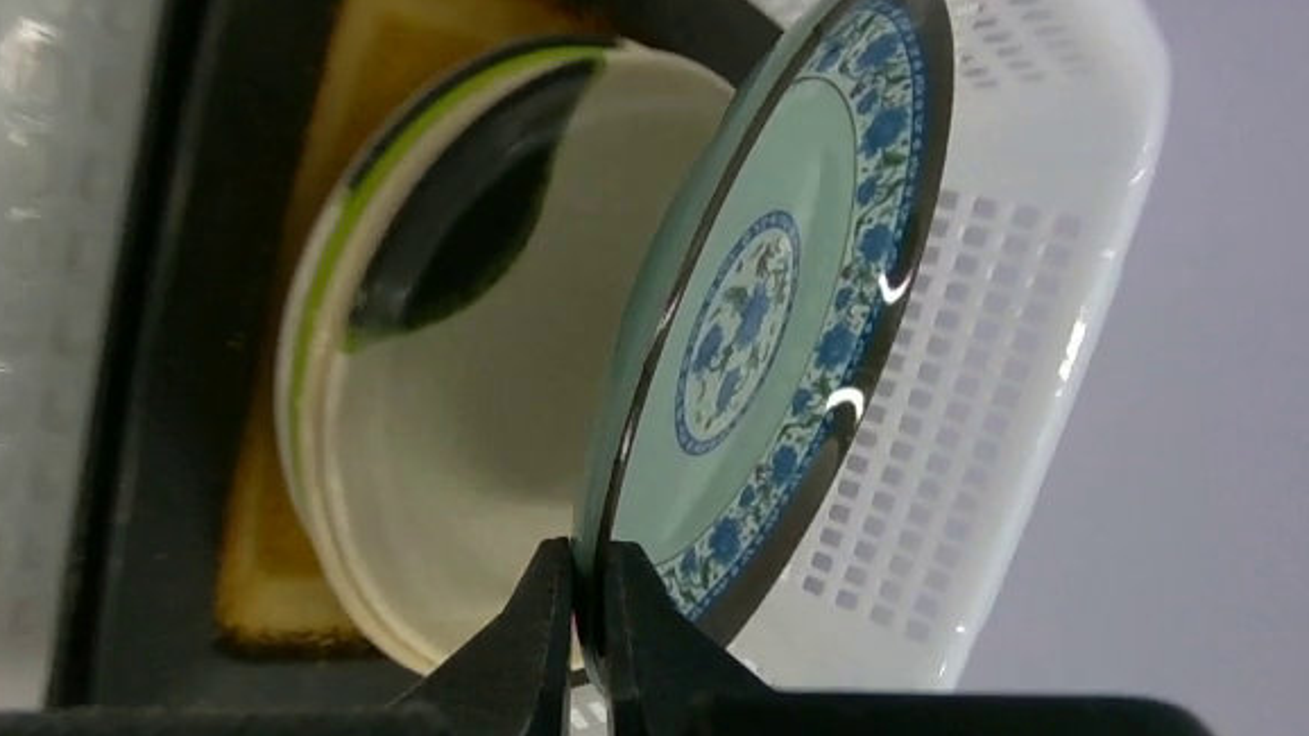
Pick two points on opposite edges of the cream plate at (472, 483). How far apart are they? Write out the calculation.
Real size: about 13.6 cm
Edges: (350, 614), (568, 36)
Size in the image = sqrt((568 - 350)^2 + (614 - 36)^2) = 618 px
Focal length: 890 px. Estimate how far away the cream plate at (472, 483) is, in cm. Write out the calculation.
Depth = focal length * real size / size in the image = 890 * 13.6 / 618 = 19.6 cm
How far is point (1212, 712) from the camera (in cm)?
35.6
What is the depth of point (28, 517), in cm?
16.8
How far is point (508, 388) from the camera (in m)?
0.211
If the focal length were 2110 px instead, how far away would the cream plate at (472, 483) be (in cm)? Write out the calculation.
Depth = focal length * real size / size in the image = 2110 * 13.6 / 618 = 46.4 cm
